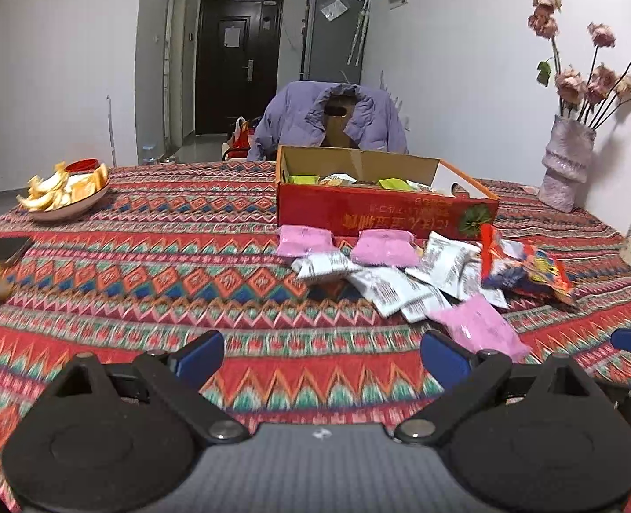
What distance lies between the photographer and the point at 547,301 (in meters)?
0.34

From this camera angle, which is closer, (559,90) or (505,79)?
(559,90)

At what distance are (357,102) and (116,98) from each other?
84.28 inches

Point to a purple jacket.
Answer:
(300, 117)

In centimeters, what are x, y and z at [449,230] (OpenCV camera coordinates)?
(19.3, -3.7, 44.7)

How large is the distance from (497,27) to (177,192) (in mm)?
1332

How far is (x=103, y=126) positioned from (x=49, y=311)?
2752 millimetres

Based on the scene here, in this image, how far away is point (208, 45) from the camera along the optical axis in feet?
12.38

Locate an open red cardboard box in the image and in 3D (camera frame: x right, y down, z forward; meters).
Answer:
[384, 212], at (0.090, -0.058, 0.422)

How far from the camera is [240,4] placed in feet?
11.51

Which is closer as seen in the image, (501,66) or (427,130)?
(501,66)

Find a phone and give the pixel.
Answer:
(1, 247)

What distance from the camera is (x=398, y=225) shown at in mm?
437

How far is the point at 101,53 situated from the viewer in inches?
73.91

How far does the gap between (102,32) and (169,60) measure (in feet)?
4.42

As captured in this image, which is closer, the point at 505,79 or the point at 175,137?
the point at 505,79

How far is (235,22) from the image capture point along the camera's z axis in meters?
3.65

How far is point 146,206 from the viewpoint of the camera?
0.48m

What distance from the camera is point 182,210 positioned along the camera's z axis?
471 millimetres

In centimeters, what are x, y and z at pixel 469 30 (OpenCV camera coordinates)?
(70.0, -103.6, 112.1)

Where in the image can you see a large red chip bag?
[524,267]
